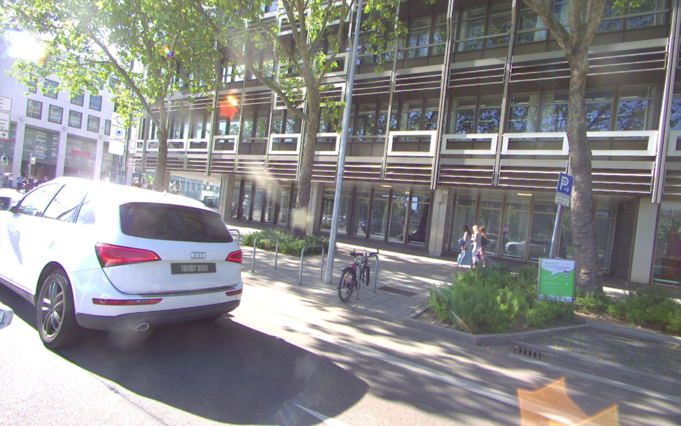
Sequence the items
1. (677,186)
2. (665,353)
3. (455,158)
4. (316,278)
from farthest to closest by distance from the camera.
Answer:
(455,158) > (677,186) > (316,278) > (665,353)

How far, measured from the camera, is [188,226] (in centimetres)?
405

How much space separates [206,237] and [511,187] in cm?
1396

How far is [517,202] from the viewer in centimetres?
1870

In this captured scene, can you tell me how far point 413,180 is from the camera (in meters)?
15.9

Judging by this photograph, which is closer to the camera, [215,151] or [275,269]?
[275,269]

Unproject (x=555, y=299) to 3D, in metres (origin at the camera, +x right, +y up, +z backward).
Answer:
(4.35, -1.50, -7.11)

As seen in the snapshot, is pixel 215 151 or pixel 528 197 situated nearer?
pixel 528 197

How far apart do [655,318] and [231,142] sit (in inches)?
911

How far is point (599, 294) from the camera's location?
819 centimetres

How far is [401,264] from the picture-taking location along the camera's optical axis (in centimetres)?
1296

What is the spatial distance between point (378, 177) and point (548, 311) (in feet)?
35.8

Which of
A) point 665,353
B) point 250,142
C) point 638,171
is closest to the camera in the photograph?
point 665,353

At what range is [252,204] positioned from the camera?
87.2 feet

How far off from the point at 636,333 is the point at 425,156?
10304 mm

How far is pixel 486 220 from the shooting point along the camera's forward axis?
21.6 meters

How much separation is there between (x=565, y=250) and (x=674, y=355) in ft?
38.1

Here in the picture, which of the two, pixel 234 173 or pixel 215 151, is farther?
pixel 215 151

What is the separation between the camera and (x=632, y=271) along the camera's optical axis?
12.7 metres

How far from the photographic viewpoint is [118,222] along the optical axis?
3337 millimetres

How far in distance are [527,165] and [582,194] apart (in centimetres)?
522

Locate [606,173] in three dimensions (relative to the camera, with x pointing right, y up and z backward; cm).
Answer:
(994, 179, -1316)

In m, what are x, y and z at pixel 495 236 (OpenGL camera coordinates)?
(9.32, -0.81, -21.30)
